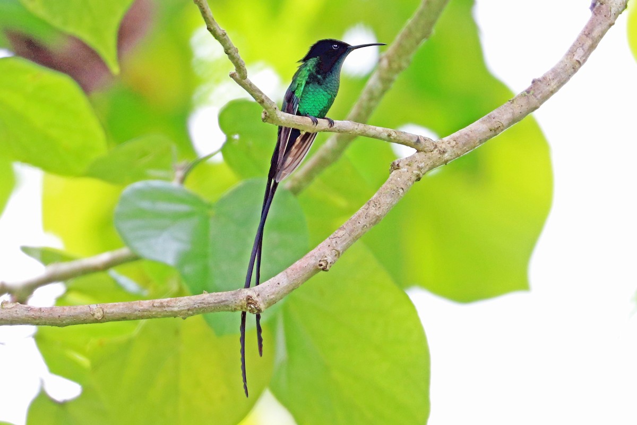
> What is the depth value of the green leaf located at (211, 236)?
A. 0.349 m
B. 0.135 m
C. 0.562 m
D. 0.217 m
C
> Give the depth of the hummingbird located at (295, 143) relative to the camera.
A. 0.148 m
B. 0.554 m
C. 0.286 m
B
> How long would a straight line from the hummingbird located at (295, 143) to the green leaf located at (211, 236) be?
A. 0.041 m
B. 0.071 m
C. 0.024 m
B
